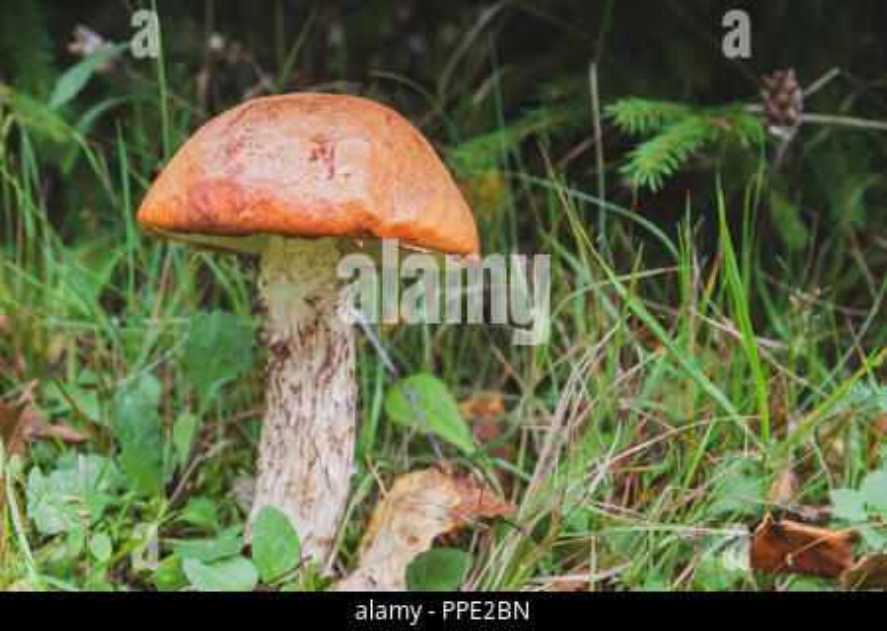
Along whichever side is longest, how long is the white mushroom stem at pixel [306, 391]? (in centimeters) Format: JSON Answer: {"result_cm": 11.3}
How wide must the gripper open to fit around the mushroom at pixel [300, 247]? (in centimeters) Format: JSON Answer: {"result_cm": 10.7}
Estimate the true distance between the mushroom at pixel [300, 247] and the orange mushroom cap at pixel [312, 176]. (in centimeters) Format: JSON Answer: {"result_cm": 4.9}
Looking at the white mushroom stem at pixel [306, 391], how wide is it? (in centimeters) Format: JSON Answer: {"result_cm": 3.1}
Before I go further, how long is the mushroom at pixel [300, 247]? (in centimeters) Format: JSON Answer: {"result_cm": 15.0}
